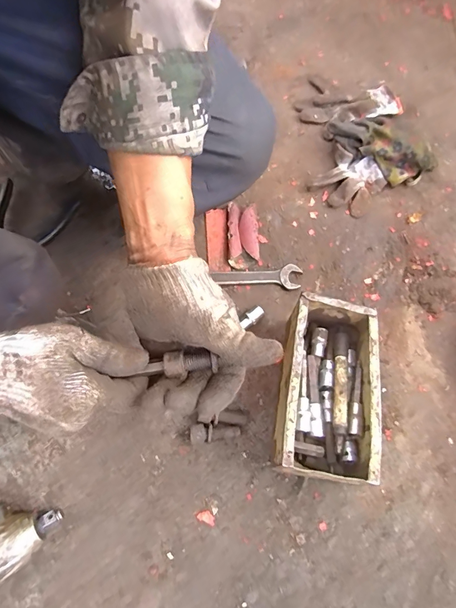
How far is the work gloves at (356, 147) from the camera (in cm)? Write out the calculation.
Endpoints: (308, 79), (432, 170)
Actual size ≈ 27.4 cm
Size in the image = √((432 − 308)² + (170 − 79)²) = 154 px
Focal length ≈ 360 px
Distance from the camera = focal length × actual size / size in the image = 360 × 27.4 / 154 = 64.1 cm
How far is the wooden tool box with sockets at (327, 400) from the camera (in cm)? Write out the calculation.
Endpoints: (340, 300), (325, 480)
Actual size ≈ 22.3 cm
Size in the image = √((340 − 325)² + (480 − 300)²) = 181 px
Distance from the camera = focal length × actual size / size in the image = 360 × 22.3 / 181 = 44.4 cm
